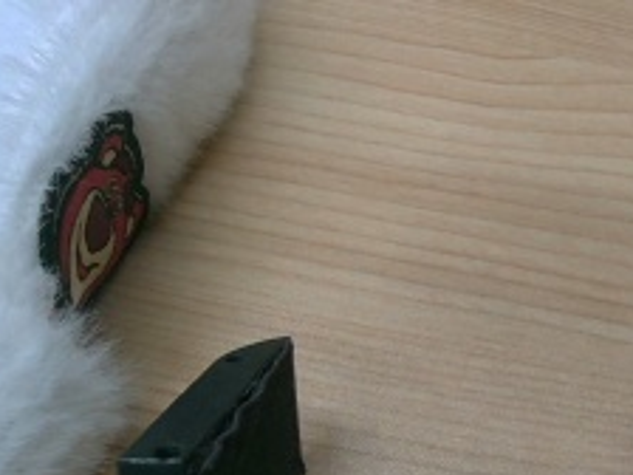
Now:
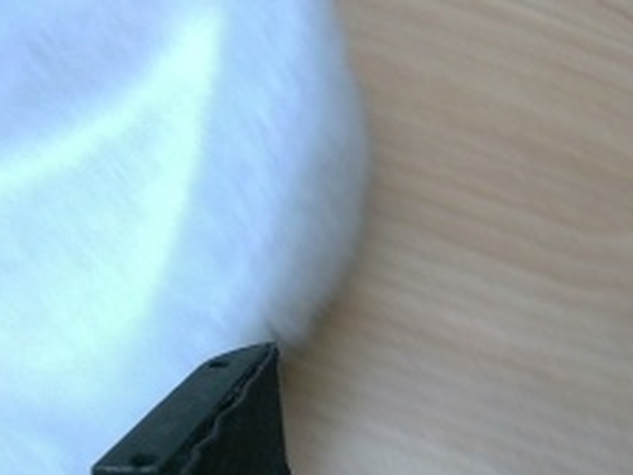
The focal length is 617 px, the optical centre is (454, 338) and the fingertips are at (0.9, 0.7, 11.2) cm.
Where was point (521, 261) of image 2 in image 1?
[437, 93]
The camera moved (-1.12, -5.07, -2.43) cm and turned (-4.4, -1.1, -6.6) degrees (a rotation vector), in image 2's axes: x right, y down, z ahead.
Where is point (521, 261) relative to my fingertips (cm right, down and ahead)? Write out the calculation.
In image 1: (437, 93)
Lens distortion: small
Corrected for the turn = (437, 93) rotated by (4.4, 1.1, 6.6) degrees = (480, 37)
Parallax in y = 37 - 261 = -224 px
Pixels from centre = 37 - 338 = -301 px
Depth = (focal length · move down - pixels from centre · move ahead) / parallax = (617 · (-5.07) - (-301) · (-2.43)) / (-224) = (-3128.19 - 731.43) / (-224) = -3859.62 / (-224) = 17.2 cm
Right of the camera = (x - centre x) · depth / focal length = (521 - 454) · 17.2 / 617 = 1.9 cm
Down from the camera = (y - centre y) · depth / focal length = (261 - 338) · 17.2 / 617 = -2.1 cm
Offset = (right, down, depth) - fingertips = (1.9, -2.1, 17.2) - (0.9, 0.7, 11.2) = (1.0, -2.8, 6.0) cm
Between the fingers? no
